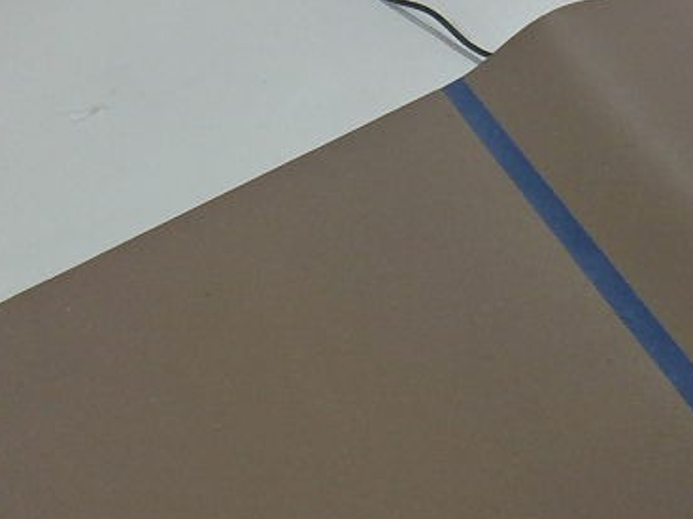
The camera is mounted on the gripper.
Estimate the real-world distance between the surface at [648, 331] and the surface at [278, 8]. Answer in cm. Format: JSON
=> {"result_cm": 37.1}
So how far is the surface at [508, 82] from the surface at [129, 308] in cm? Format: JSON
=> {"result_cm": 17.9}
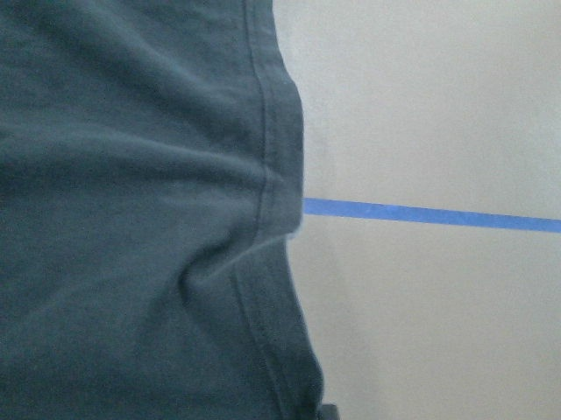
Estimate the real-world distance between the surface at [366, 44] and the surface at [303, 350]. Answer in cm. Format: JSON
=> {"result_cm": 22.3}
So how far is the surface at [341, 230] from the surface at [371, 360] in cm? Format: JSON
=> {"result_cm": 7.1}
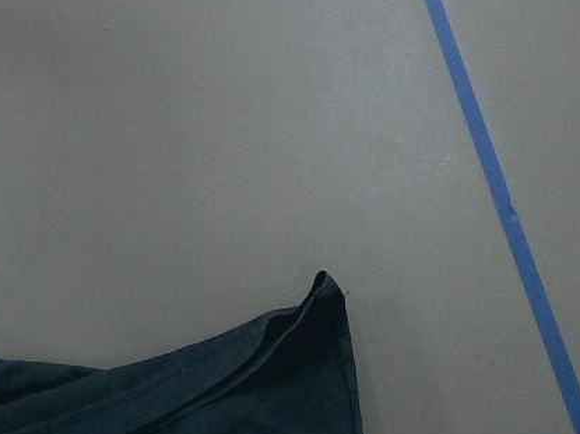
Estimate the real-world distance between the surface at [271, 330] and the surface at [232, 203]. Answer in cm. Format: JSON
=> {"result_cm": 8.1}
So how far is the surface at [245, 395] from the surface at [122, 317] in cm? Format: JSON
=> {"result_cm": 8.5}
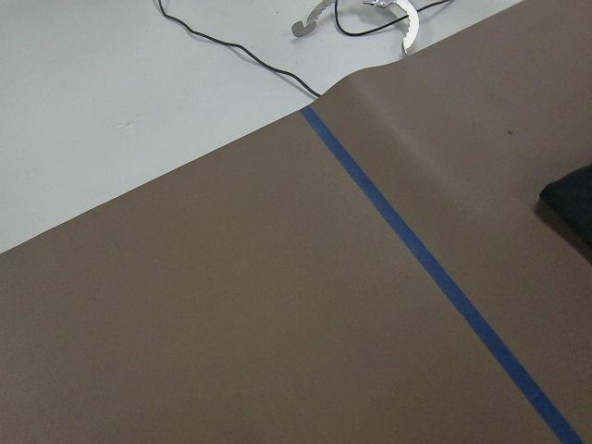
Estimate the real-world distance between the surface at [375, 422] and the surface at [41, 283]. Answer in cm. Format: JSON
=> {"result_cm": 25.5}
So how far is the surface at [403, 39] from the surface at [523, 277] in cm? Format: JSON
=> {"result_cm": 39.2}
